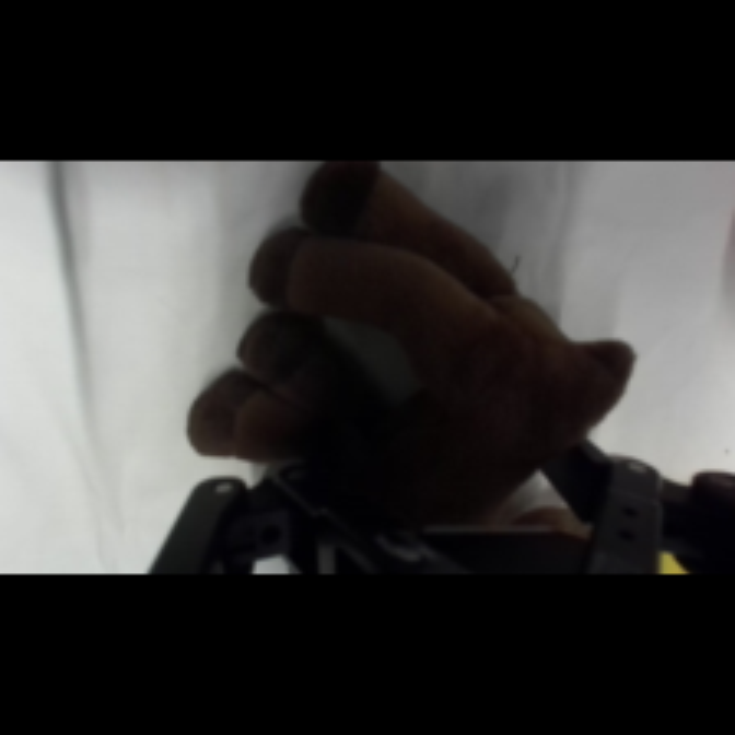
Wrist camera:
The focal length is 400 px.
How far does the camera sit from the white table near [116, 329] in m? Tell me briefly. Relative to the camera, the white table near [116, 329] sits at a depth of 0.156 metres.
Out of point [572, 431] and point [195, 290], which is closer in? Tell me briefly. In the comparison between point [572, 431] and point [195, 290], the closer to the camera is point [572, 431].
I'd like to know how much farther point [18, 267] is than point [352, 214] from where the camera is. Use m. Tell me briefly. Depth-wise, point [18, 267] exceeds point [352, 214] by 0.022 metres.
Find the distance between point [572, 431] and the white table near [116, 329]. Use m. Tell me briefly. The direct distance between point [572, 431] and the white table near [116, 329] works out to 0.166 metres.
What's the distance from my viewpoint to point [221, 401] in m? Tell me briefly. Relative to the camera, point [221, 401] sits at a depth of 0.145 metres.
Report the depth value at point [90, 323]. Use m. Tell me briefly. In camera coordinates, point [90, 323] has a depth of 0.155 metres.
